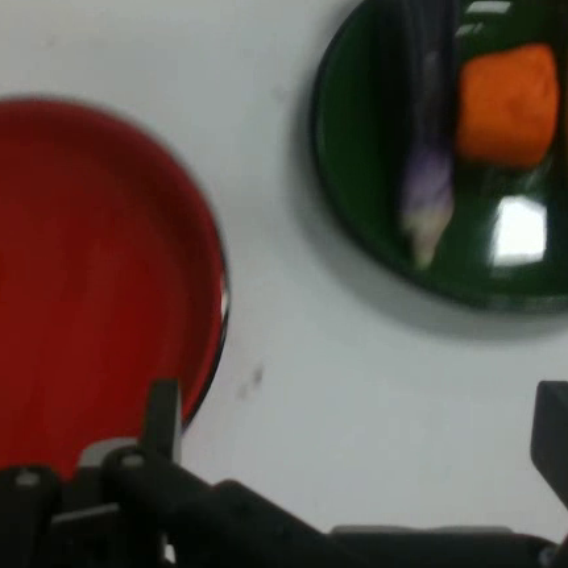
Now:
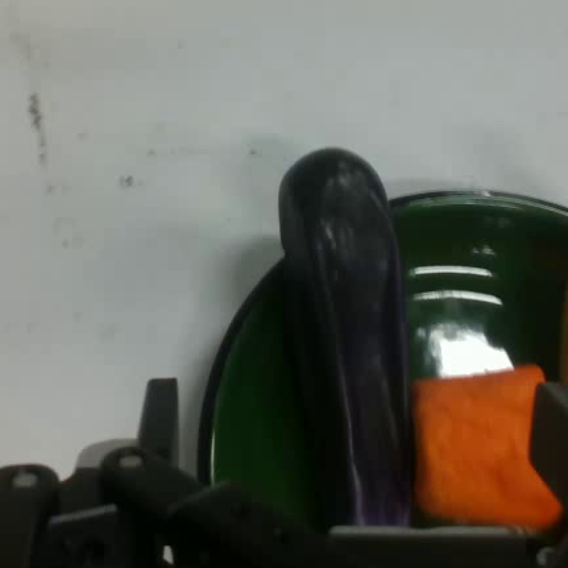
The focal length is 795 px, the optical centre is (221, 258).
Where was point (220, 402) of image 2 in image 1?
[324, 79]
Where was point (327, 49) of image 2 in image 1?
out of view
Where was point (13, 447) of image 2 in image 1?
[180, 120]
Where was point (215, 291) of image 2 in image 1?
[320, 27]
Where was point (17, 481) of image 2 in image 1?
on the gripper
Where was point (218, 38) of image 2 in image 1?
out of view
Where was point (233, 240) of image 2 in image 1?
out of view
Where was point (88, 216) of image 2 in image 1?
out of view
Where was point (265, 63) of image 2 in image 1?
out of view
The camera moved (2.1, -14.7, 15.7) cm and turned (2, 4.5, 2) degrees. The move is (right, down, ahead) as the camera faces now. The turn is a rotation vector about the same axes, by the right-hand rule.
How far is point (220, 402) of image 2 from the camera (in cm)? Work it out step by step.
In image 1: (324, 79)
Lens distortion: small
Corrected for the turn = (324, 79) rotated by (-2, -4.5, -2) degrees = (255, 107)
Parallax in y = 107 - 402 = -295 px
Pixels from centre = 107 - 258 = -151 px
Depth = (focal length · move down - pixels from centre · move ahead) / parallax = (795 · (-14.7) - (-151) · 15.7) / (-295) = (-11686.5 - (-2370.7)) / (-295) = -9315.8 / (-295) = 31.6 cm
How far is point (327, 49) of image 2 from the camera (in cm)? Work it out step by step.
In image 1: out of view, so can't triangulate
Estimated depth ≈ 41.2 cm
